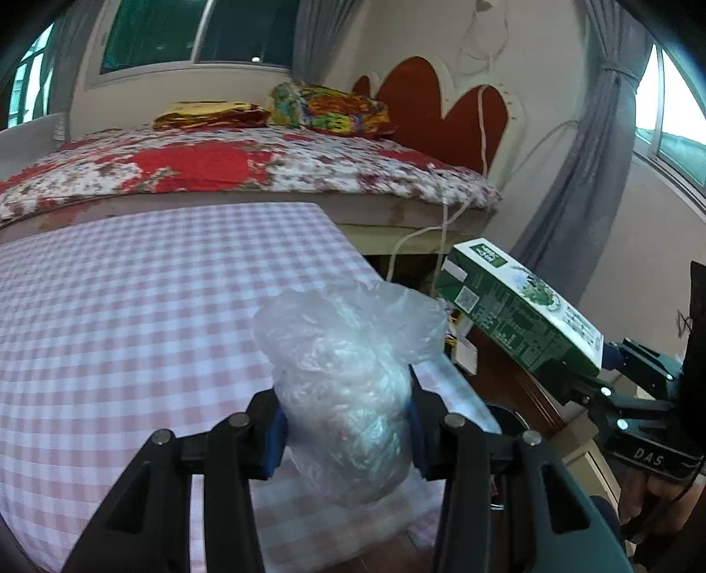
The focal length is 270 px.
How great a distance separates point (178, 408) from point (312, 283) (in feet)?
0.677

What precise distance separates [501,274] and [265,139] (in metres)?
0.757

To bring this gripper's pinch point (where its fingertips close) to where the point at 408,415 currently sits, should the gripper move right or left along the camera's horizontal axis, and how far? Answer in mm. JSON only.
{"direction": "right", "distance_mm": 21}

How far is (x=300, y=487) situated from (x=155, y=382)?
143 mm

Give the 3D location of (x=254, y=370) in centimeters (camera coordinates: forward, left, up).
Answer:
(21.4, 7.7, -5.9)

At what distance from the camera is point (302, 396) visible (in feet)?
0.248

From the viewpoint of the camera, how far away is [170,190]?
40.4 cm

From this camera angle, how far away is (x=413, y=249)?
0.833 m

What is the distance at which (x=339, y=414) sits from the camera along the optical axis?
0.072 meters

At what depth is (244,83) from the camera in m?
1.382

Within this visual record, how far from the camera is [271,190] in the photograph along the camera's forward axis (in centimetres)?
49.9

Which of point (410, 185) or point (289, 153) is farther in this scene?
point (410, 185)

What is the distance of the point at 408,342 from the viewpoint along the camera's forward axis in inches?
3.66

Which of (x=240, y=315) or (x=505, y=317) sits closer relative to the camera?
(x=505, y=317)

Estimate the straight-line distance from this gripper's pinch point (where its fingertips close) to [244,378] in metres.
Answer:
0.116

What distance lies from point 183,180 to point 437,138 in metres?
1.053

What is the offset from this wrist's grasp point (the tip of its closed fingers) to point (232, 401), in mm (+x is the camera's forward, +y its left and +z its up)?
(57, 87, -43)

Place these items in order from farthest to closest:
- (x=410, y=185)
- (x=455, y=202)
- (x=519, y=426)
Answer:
(x=455, y=202) > (x=410, y=185) > (x=519, y=426)

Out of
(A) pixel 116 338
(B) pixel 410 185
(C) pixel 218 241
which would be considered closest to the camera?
(A) pixel 116 338

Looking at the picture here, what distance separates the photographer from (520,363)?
0.479ft

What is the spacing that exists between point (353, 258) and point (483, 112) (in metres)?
0.941

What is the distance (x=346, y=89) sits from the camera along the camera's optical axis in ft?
5.375

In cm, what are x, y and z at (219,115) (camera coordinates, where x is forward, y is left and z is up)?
(81.6, 50.9, 75.1)

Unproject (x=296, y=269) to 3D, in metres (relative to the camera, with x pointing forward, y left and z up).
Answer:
(0.336, 0.062, 0.039)

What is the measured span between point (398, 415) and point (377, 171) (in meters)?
0.628

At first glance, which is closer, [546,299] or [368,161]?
[546,299]

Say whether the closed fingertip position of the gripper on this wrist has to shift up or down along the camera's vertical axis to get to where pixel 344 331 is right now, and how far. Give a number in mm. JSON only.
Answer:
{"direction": "up", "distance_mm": 25}
